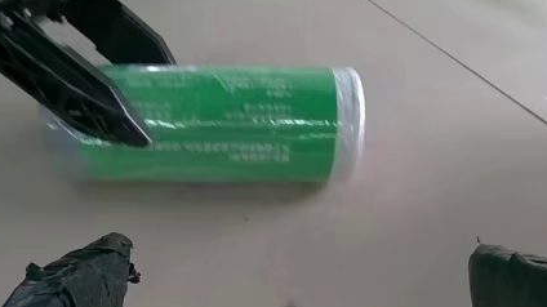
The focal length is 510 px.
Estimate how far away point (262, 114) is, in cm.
23.0
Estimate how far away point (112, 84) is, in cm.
21.2
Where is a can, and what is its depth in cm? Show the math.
Location: (214, 127)
Edge pixels: (205, 182), (207, 66)
Apparent size = sqrt((207 - 205)^2 + (182 - 66)^2) = 116 px
Actual size ≈ 5.4 cm
Depth = focal length * actual size / apparent size = 510 * 5.4 / 116 = 23.7 cm
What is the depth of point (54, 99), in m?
0.209
